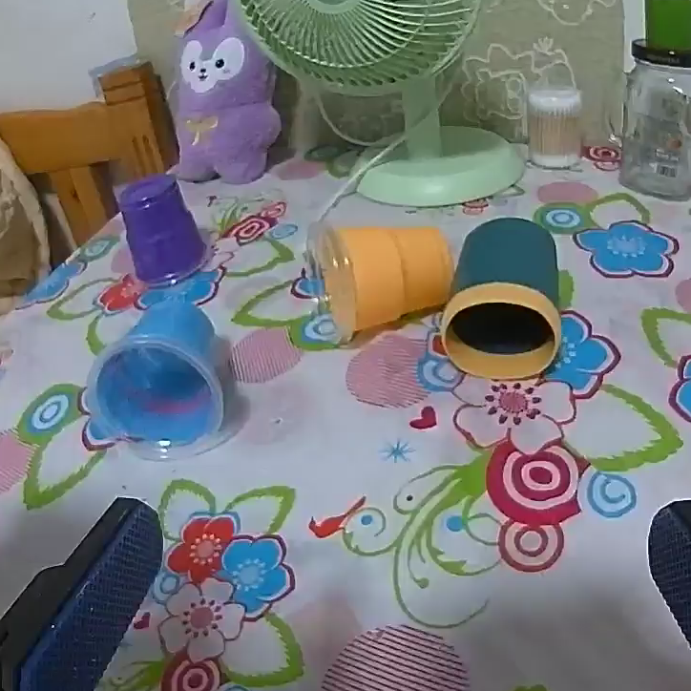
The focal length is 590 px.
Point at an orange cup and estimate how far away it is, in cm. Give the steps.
Location: (385, 276)
Endpoints: (370, 226), (402, 318)
Size in pixels = √((402 − 370)² + (318 − 226)²) = 97 px
Real size ≈ 6.0 cm
Depth = focal length × real size / size in pixels = 590 × 6.0 / 97 = 36.5 cm
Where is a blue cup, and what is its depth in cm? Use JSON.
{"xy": [160, 373], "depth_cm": 35.6}
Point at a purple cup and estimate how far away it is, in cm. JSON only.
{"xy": [160, 228], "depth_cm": 44.4}
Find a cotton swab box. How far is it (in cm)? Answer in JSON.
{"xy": [554, 125], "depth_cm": 54.6}
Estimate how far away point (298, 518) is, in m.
0.27
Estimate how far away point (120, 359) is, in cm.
31.0
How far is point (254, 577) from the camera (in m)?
0.25
